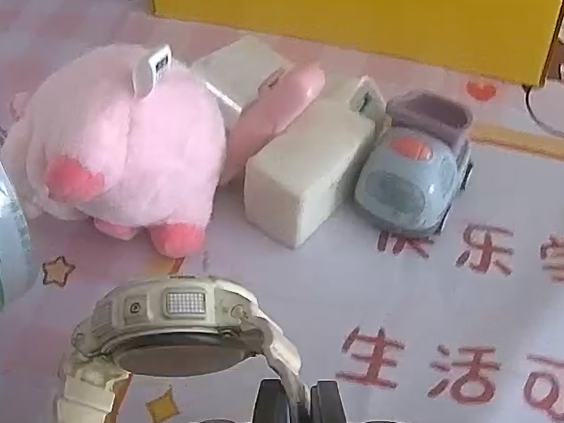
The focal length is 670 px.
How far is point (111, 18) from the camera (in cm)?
39.7
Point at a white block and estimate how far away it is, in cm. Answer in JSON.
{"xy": [311, 176], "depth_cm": 26.0}
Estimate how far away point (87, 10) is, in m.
0.405
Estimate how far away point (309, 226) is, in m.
0.279
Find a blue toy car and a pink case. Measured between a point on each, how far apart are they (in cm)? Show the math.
Blue toy car: at (418, 176), depth ~ 26.4 cm
Pink case: at (284, 104), depth ~ 26.4 cm
Gap across the image ~ 6.1 cm
Depth gap = 26.4 - 26.4 = 0.0 cm
Total distance = sqrt(gap across the image**2 + depth gap**2) = sqrt(6.1**2 + 0.0**2) = 6.1 cm
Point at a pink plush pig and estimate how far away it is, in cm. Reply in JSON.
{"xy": [128, 140], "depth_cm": 23.2}
